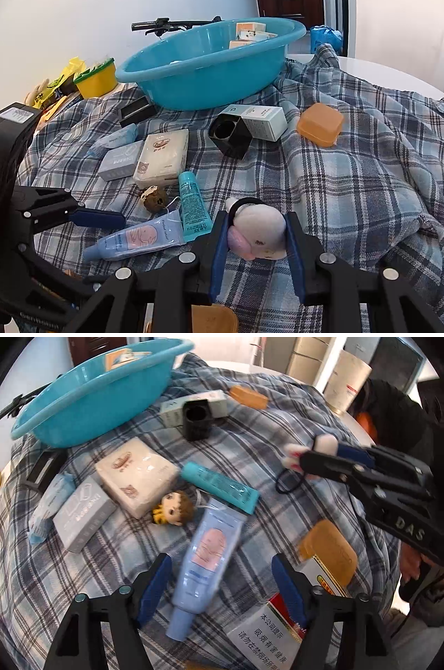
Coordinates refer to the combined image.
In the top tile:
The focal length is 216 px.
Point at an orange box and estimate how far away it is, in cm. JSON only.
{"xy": [320, 124], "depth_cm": 19.5}
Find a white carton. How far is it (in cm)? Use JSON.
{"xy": [264, 121], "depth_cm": 20.9}
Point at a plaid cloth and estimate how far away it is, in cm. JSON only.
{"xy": [360, 180], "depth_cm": 15.8}
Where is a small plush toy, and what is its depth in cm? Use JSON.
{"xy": [260, 233], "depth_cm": 10.0}
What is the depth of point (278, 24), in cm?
37.0
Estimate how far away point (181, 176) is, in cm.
20.2
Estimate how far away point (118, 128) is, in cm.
33.1
